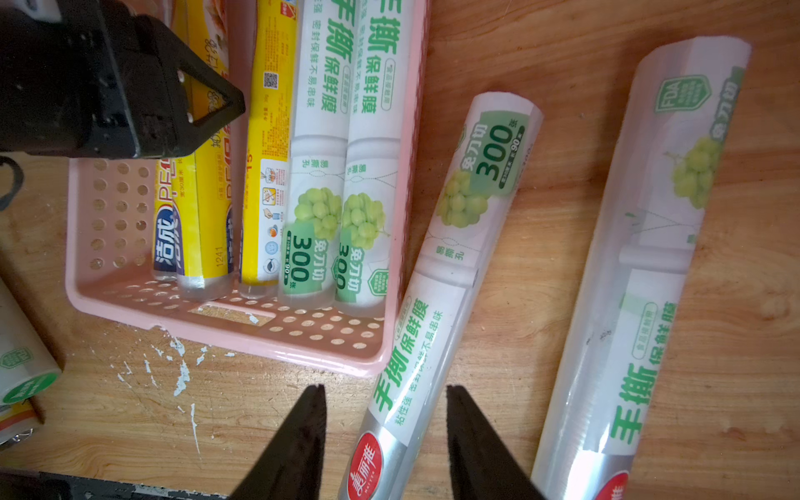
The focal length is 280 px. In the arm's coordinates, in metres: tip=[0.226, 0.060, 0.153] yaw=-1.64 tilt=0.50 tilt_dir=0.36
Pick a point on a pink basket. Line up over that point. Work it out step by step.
Pink basket: at (323, 339)
Spot straight below the gripper: (425, 324)
Gap right in the image ≈ -0.064 m
Gap up in the image ≈ -0.007 m
Image right, in the arm's axes = (cos(yaw), sin(yaw)) = (cos(-1.64), sin(-1.64)) = (-0.069, -0.998)
Image up, in the arm's axes = (-sin(yaw), cos(yaw)) = (0.998, -0.069)
Move = gap right · image right + gap up · image up = -0.064 · (-0.069, -0.998) + (-0.007) · (0.998, -0.069) = (-0.003, 0.064) m
Goal = tip + move = (0.226, 0.060) + (-0.003, 0.064) = (0.223, 0.124) m
Distance to move = √((-0.003)² + 0.064²) = 0.064 m
Already lined up (within 0.02 m)? 0.064 ≥ 0.02, so no
